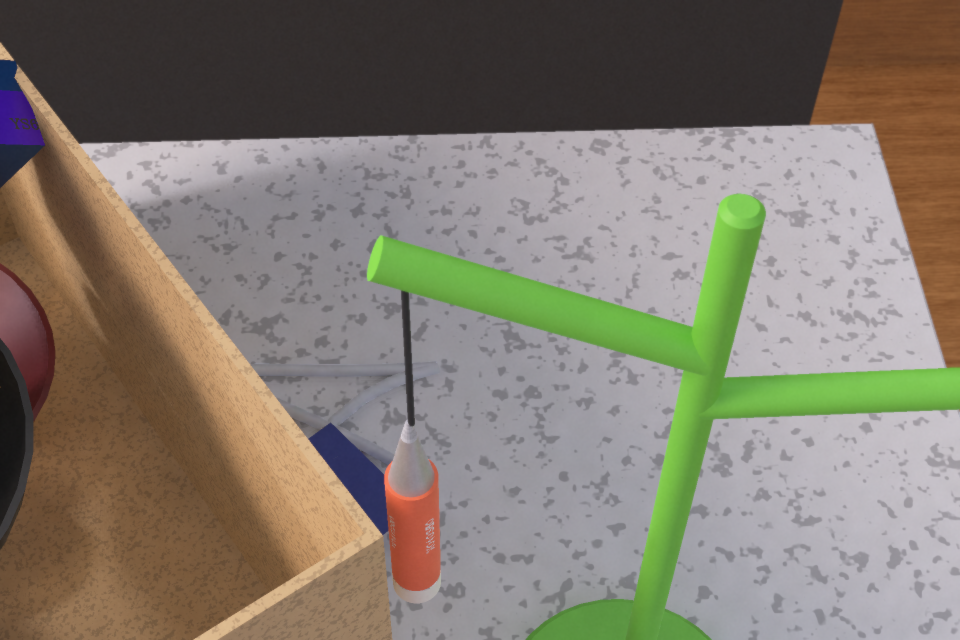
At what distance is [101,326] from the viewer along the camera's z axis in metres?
0.739

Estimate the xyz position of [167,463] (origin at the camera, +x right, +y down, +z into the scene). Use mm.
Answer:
(-164, 75, 745)

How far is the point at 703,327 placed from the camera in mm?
415

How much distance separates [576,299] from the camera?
1.361 feet

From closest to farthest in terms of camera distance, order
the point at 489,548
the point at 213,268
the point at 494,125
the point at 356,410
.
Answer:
the point at 489,548, the point at 356,410, the point at 213,268, the point at 494,125

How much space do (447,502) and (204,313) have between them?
24.2 cm

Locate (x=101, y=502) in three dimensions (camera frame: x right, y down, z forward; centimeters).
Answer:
(-19.5, 9.4, 73.1)

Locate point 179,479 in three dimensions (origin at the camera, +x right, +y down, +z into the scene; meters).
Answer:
(-0.156, 0.083, 0.739)

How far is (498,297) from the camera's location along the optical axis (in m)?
0.406

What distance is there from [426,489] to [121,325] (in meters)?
0.253

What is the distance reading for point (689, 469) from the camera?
18.67 inches

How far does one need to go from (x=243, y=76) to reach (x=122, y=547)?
429 millimetres

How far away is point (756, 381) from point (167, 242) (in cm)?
48.4

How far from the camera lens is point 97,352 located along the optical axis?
31.03 inches

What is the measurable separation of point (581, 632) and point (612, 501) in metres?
0.084

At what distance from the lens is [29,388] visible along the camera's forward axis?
0.648 m

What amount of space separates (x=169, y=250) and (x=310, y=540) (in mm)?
330

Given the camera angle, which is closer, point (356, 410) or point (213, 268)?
point (356, 410)

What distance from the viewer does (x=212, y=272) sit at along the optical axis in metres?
0.828

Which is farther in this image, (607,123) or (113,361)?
(607,123)

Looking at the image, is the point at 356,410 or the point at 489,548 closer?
the point at 489,548

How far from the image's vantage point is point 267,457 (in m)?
0.549

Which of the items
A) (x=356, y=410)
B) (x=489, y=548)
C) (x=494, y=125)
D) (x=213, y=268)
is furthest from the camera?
(x=494, y=125)
